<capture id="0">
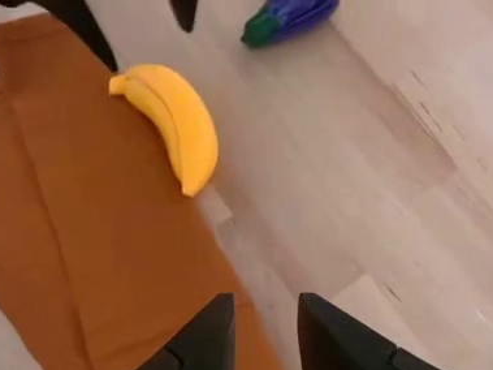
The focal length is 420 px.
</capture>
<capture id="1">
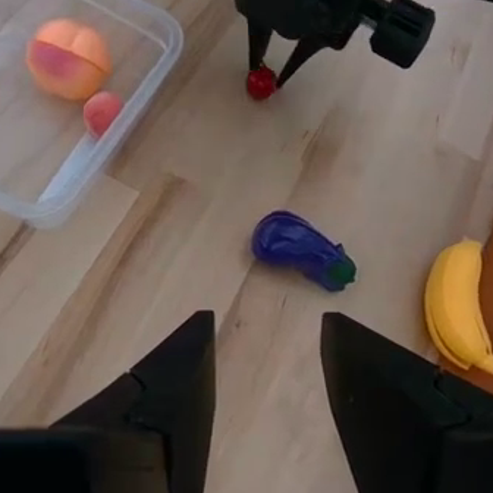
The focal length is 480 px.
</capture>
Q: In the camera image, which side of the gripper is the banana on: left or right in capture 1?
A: Right
